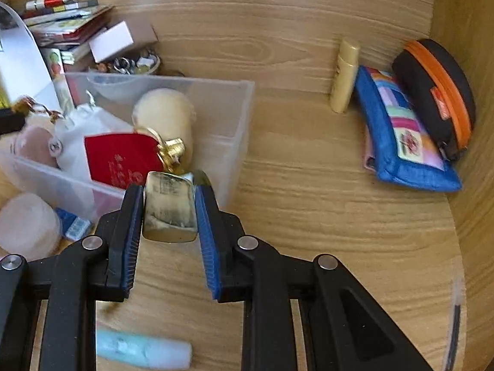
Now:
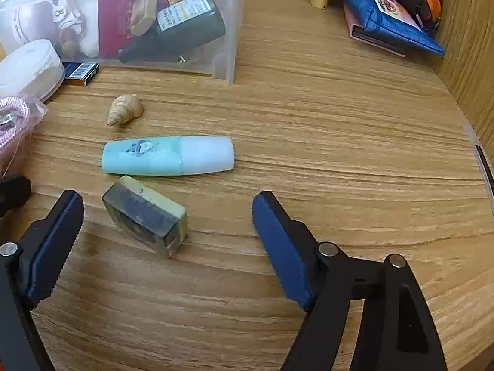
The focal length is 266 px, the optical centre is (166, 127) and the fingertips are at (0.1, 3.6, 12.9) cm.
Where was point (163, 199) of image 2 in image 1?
out of view
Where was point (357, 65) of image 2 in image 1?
[357, 221]
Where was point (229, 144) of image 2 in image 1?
[188, 349]
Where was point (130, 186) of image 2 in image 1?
out of view
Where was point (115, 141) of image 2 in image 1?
[102, 328]
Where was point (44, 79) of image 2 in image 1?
[41, 246]
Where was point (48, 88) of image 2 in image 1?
[46, 250]
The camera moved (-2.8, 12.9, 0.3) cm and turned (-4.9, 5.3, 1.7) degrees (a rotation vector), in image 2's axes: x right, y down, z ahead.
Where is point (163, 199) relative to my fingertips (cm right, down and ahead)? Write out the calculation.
Same point in image 1: out of view, so can't triangulate
Depth ≈ 10.5 cm
Right of the camera = (x - centre x) · depth / focal length = (163 - 166) · 10.5 / 266 = -0.1 cm
Down from the camera = (y - centre y) · depth / focal length = (199 - 127) · 10.5 / 266 = 2.8 cm
Offset = (right, down, depth) - fingertips = (-0.1, 2.8, 10.5) - (0.1, 3.6, 12.9) = (-0.2, -0.8, -2.4) cm
If I closed now, would that point be between the fingertips? maybe
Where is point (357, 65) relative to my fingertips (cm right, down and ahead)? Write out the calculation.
Same point in image 1: (357, 221)
Lens distortion: too large to triangulate
Depth ≈ 21.4 cm
Right of the camera ≈ 19.4 cm
Down from the camera ≈ -6.3 cm
Offset = (right, down, depth) - fingertips = (19.4, -6.3, 21.4) - (0.1, 3.6, 12.9) = (19.3, -9.9, 8.5) cm
If I closed now, would that point be between the fingertips? no
